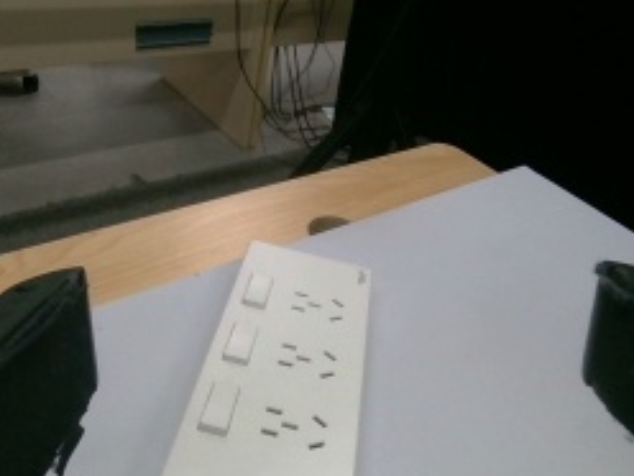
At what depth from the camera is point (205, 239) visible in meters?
0.440

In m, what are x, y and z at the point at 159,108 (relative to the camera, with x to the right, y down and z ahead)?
(-0.543, -0.444, 1.894)

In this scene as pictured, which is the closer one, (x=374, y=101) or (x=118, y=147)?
(x=374, y=101)

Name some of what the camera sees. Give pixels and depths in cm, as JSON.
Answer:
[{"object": "white power strip", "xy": [262, 408], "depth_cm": 27.2}]

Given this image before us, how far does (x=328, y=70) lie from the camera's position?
1.923m

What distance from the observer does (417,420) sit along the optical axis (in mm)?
317

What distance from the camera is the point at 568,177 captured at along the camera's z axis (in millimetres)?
1106

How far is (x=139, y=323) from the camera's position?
1.081 feet

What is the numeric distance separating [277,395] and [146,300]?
0.383 ft

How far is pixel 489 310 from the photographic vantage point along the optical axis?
0.407 metres

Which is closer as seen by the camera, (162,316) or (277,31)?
(162,316)

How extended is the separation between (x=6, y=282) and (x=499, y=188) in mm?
445

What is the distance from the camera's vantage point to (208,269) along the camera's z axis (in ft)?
1.239

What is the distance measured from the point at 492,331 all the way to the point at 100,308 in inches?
10.30

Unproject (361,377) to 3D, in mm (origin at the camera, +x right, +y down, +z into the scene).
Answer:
(24, 76, 302)

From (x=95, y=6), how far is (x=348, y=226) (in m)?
1.086

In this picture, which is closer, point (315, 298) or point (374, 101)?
point (315, 298)

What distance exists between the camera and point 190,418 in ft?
0.847
